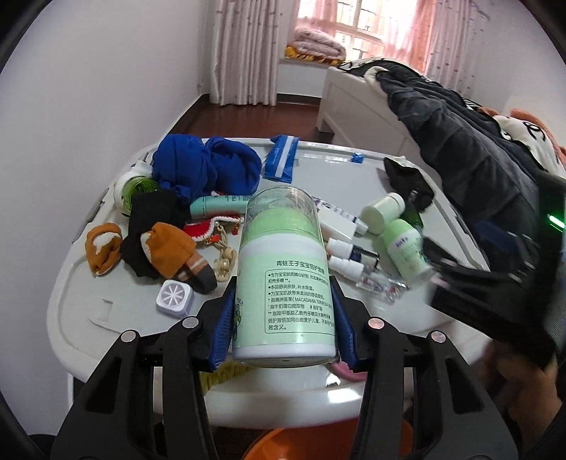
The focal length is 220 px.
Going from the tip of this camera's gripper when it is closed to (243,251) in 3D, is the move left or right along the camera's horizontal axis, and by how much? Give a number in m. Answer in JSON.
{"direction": "left", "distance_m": 0.020}

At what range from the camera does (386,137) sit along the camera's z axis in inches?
26.37

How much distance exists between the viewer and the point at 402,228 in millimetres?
239

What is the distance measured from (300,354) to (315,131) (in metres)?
1.553

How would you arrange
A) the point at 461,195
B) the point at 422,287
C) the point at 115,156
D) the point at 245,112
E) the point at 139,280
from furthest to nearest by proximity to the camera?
the point at 245,112 > the point at 115,156 > the point at 461,195 > the point at 422,287 > the point at 139,280

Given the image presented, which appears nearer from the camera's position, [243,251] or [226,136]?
[243,251]

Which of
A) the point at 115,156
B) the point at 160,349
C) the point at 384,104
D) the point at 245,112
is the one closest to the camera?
the point at 160,349

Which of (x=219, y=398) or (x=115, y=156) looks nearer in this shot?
(x=219, y=398)

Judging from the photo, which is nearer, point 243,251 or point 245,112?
point 243,251

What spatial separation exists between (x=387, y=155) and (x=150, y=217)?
47.8 centimetres

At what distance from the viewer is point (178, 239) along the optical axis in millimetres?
190

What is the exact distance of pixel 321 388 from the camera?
14.9 centimetres

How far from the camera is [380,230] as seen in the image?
27.1 cm

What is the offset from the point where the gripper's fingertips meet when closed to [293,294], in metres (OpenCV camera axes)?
(0.004, -0.009, -0.046)

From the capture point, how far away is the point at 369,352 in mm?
65

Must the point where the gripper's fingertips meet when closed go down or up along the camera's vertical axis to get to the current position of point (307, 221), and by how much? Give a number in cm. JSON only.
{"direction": "up", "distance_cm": 4.0}

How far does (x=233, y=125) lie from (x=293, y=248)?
5.018 feet

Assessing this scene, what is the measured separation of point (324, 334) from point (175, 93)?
57.53 inches

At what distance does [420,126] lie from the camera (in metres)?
0.447

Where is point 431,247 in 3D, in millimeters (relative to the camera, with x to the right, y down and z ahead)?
(123, 14, 153)

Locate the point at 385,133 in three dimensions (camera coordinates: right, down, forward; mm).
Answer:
(362, -350, 672)

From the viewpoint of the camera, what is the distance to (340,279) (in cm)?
23.2

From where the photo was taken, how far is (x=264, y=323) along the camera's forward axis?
0.258 ft

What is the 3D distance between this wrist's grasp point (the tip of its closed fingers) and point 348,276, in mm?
119

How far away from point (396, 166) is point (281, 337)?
390mm

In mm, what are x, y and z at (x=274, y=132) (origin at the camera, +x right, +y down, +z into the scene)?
(-71, -646, 1337)

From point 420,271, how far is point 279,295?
189 millimetres
